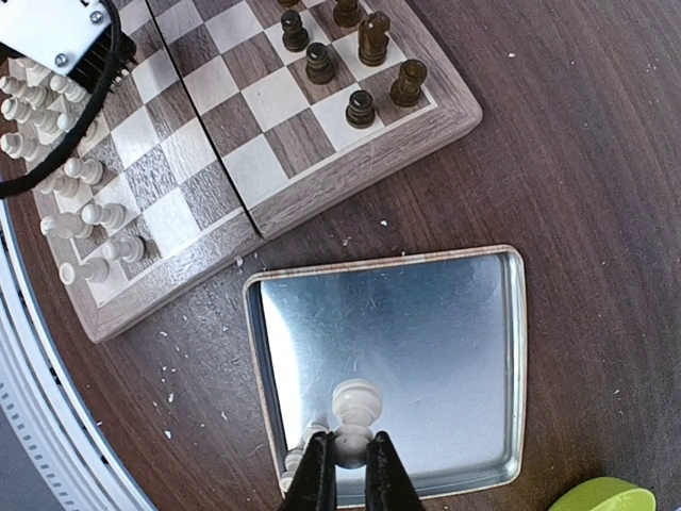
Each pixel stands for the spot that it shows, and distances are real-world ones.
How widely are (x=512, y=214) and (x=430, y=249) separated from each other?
0.059 metres

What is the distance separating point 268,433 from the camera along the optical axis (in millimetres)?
213

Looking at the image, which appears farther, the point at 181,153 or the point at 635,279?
the point at 635,279

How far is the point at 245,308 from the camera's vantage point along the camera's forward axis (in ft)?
0.676

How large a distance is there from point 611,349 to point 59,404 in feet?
1.475

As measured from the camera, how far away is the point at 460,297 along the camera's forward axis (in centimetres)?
21.3

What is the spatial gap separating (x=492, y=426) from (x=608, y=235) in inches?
6.21

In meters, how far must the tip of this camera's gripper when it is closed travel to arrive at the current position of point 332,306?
0.125

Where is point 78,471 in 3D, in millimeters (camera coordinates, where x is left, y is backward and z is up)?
(244, -224, -199)

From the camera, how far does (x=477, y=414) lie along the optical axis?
217 mm

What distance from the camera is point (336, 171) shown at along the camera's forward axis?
0.615ft

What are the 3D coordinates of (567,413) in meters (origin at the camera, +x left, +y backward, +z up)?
(-0.166, -0.216, -0.120)

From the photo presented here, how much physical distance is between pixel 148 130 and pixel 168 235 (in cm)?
6.7

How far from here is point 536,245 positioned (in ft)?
0.697

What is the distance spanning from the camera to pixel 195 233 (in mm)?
190

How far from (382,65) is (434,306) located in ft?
0.476

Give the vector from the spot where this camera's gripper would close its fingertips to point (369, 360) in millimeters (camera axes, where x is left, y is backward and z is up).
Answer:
(-13, -124, -12)

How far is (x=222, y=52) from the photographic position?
18.6 cm

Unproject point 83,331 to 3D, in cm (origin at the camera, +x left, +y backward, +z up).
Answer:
(20.0, -22.1, -6.0)

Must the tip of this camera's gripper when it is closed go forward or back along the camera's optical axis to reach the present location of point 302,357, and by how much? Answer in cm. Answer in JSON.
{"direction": "forward", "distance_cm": 12.4}

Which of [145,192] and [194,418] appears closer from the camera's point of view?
[145,192]

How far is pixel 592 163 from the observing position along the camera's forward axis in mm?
209

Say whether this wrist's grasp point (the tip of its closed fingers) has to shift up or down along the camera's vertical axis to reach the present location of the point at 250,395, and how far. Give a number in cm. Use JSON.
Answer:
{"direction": "down", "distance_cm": 3.9}

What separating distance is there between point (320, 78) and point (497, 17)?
146mm

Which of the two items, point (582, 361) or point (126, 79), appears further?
point (582, 361)
